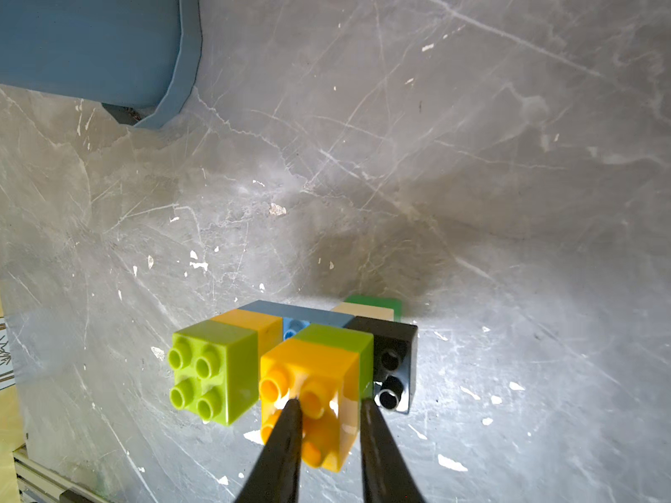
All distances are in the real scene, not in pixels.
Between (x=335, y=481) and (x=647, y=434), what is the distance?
6.94 inches

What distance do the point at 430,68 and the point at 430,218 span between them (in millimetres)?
75

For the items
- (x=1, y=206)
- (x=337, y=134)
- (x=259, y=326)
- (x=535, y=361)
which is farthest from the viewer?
(x=1, y=206)

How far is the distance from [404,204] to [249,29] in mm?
160

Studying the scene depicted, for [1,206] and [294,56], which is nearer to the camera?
[294,56]

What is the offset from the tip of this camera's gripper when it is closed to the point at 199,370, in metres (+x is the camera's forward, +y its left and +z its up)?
(0.008, 0.049, 0.009)

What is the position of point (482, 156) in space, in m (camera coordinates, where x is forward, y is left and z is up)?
(0.147, -0.076, 0.046)

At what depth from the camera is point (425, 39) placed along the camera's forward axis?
15.3 cm

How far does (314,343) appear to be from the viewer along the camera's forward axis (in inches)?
4.07

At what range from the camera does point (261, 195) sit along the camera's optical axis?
0.21 metres

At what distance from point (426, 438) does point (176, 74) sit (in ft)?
0.96

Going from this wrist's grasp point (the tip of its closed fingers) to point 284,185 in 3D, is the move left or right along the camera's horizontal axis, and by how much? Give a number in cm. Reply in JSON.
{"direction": "left", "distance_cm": 3.3}

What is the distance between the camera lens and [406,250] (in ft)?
0.55

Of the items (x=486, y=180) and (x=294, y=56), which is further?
(x=294, y=56)

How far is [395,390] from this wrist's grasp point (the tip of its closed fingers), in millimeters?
33

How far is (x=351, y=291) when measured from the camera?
7.23 inches

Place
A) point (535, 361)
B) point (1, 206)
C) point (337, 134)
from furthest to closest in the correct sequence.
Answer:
point (1, 206) > point (337, 134) > point (535, 361)

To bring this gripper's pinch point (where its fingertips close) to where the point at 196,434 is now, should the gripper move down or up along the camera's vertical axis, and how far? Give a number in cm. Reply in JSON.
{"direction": "down", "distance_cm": 11.1}

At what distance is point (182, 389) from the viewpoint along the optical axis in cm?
10.4

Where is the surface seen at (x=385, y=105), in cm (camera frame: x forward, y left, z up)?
(16.5, -2.9, 7.9)

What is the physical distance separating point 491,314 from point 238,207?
181 millimetres

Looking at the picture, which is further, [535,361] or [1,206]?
[1,206]

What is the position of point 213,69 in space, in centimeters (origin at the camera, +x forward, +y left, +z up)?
(21.3, 9.3, 13.0)

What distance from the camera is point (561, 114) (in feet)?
0.44

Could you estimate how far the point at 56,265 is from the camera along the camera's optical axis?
1.115 feet

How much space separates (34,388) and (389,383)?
0.57 metres

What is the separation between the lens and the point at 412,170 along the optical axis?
6.36 inches
